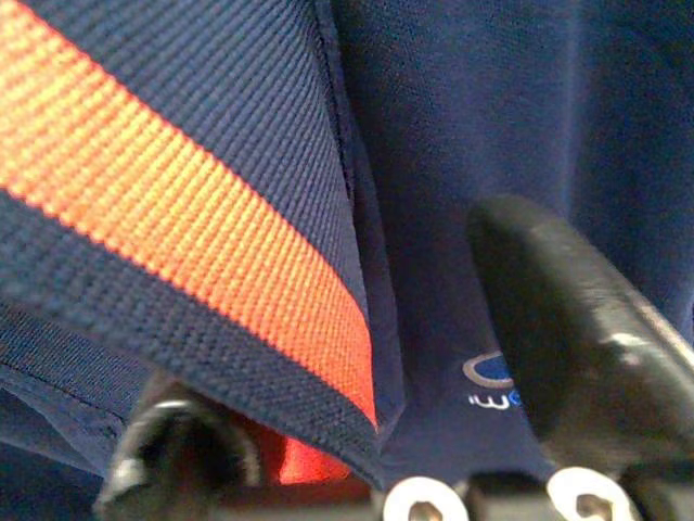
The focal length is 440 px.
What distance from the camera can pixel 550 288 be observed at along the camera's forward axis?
68 mm

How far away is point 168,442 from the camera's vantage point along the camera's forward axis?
0.266 ft

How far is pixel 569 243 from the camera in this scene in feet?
0.233

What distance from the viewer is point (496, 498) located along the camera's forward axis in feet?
0.373

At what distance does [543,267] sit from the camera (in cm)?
7.0

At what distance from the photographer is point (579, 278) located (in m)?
0.067

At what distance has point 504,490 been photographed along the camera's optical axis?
7.1 cm

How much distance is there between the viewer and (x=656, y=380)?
0.252 feet

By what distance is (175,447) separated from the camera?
8.1cm

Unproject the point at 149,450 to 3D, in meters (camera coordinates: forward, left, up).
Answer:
(0.080, 0.037, -0.036)
